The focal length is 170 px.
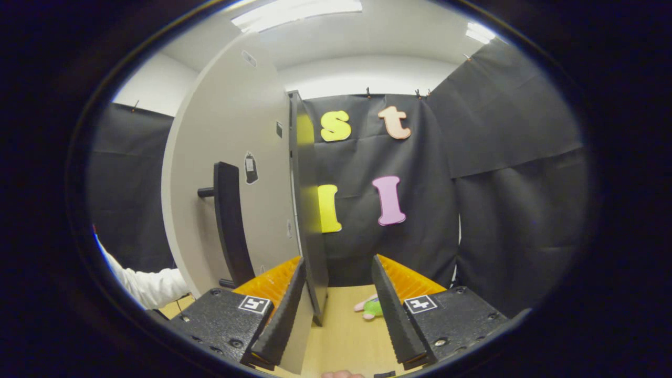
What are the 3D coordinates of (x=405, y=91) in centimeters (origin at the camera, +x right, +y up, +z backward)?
(49.2, 83.8, -93.2)

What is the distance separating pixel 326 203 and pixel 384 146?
0.502 metres

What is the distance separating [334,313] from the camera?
21.60 inches

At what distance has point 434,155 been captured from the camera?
0.826 m

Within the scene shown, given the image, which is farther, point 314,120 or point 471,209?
point 314,120

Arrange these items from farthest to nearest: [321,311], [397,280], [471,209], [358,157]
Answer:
[358,157]
[471,209]
[321,311]
[397,280]

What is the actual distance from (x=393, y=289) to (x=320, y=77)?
150.8 cm

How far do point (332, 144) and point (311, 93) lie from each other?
1.858 feet

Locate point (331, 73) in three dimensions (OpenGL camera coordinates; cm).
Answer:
(-4.5, 110.4, -103.6)

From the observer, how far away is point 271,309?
64 mm

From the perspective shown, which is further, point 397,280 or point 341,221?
point 341,221

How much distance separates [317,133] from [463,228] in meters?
1.097

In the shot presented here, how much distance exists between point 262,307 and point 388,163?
92.9cm

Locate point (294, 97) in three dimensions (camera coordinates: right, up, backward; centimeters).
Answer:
(-13.9, 35.7, -45.7)

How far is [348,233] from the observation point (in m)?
0.892

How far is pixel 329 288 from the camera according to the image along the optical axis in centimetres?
77.7

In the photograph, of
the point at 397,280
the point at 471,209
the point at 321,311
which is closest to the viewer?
the point at 397,280

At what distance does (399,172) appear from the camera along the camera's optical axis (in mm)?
864

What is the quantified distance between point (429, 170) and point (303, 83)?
121.3cm

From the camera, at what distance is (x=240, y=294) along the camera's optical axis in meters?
0.067

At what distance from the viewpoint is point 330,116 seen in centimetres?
100.9

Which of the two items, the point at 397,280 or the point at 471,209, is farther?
the point at 471,209

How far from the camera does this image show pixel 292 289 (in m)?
0.094
